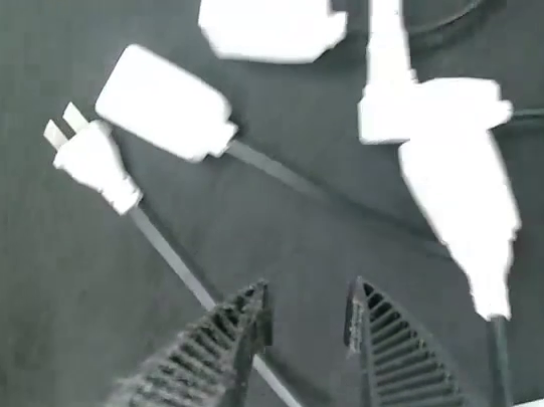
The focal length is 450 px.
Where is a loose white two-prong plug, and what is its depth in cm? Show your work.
Position in the image: (94, 162)
Endpoints: (49, 123), (137, 187)
Size in the image = √((137 - 49)² + (187 - 123)²) = 109 px
Real size ≈ 5.3 cm
Depth = focal length × real size / size in the image = 450 × 5.3 / 109 = 21.9 cm
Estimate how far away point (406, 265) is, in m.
0.21
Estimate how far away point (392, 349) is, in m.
0.10
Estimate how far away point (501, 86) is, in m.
0.20
